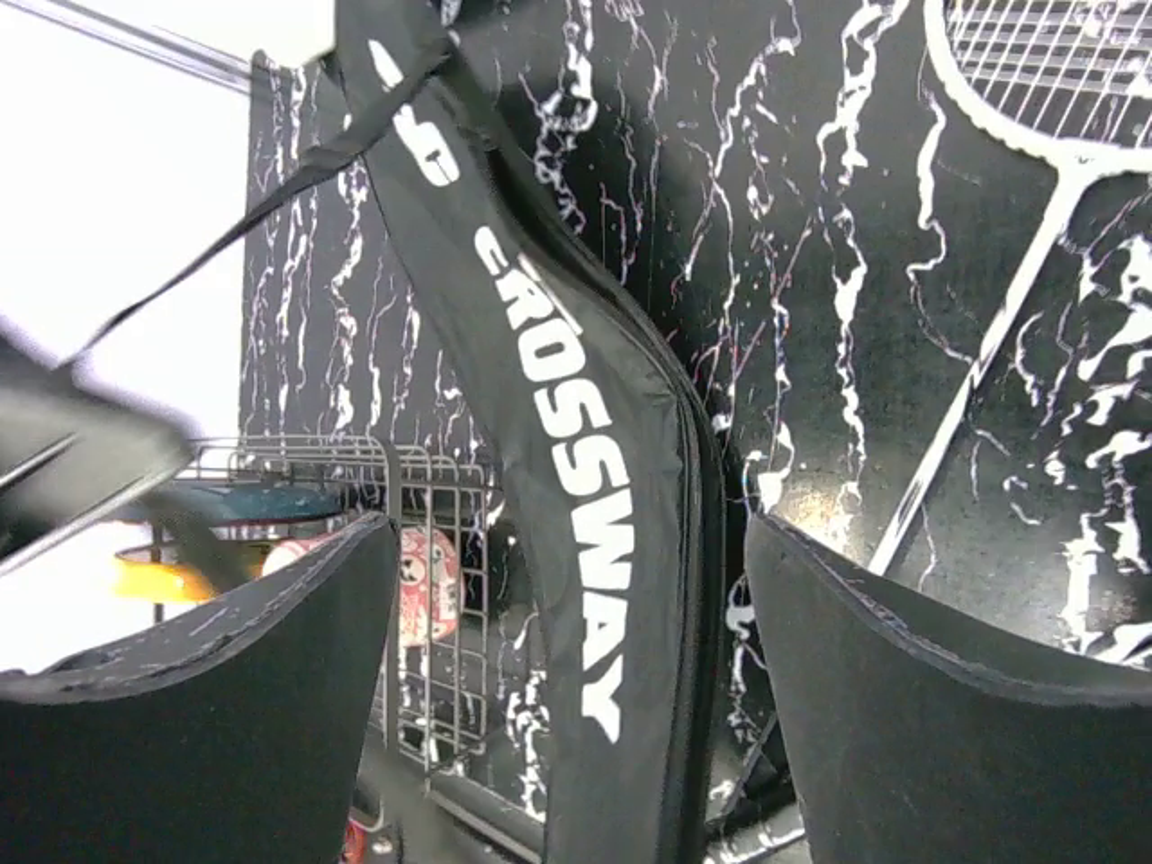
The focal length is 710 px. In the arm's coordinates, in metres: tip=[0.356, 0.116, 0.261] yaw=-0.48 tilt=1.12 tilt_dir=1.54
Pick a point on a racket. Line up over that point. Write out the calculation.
Racket: at (1050, 76)
Spot straight below the gripper: (928, 505)
Gap right in the picture ≈ 0.061 m
Gap up in the picture ≈ 0.186 m
Picture right, in the arm's axes = (cos(yaw), sin(yaw)) = (cos(-0.48), sin(-0.48)) = (0.887, -0.462)
Picture up, in the arm's axes = (-sin(yaw), cos(yaw)) = (0.462, 0.887)
Move = gap right * picture right + gap up * picture up = 0.061 * (0.887, -0.462) + 0.186 * (0.462, 0.887) = (0.140, 0.137) m
Goal = tip + move = (0.356, 0.116) + (0.140, 0.137) = (0.496, 0.253) m
Length of the move = sqrt(0.140^2 + 0.137^2) = 0.196 m
Lined up before the move (within 0.02 m)? 0.196 >= 0.02, so no
